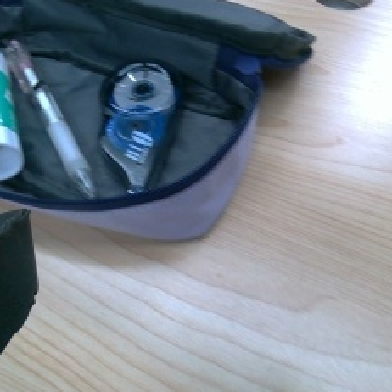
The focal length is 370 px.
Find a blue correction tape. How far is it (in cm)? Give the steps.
Position in the image: (140, 123)
Endpoints: (107, 119), (166, 134)
Apparent size = √((166 - 107)² + (134 - 119)²) = 61 px
Real size ≈ 3.4 cm
Distance from the camera = focal length × real size / apparent size = 370 × 3.4 / 61 = 20.6 cm
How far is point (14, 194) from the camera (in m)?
0.17
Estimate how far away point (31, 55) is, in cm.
25.3
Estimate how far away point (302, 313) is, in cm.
16.1
